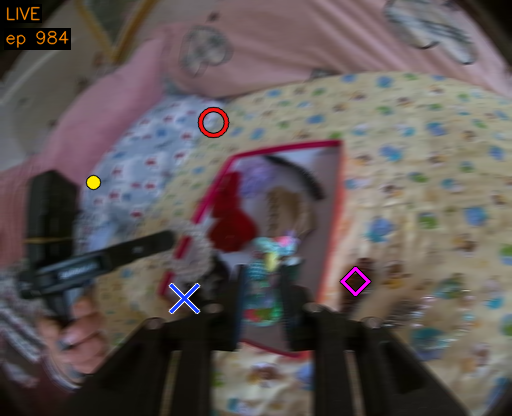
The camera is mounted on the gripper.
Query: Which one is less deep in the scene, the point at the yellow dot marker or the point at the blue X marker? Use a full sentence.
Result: The nearer to the camera, of the point at the yellow dot marker and the point at the blue X marker, is the point at the blue X marker.
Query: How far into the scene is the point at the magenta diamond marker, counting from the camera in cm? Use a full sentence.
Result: The distance between the camera and the point at the magenta diamond marker comes out to 17.1 cm.
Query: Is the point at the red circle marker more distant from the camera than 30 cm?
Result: Yes
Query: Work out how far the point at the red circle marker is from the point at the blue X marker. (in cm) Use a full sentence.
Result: As the crow flies, the point at the red circle marker to the point at the blue X marker is 53.3 cm.
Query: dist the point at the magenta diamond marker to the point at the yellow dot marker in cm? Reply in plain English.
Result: Straight-line distance, the point at the magenta diamond marker to the point at the yellow dot marker: 69.4 cm.
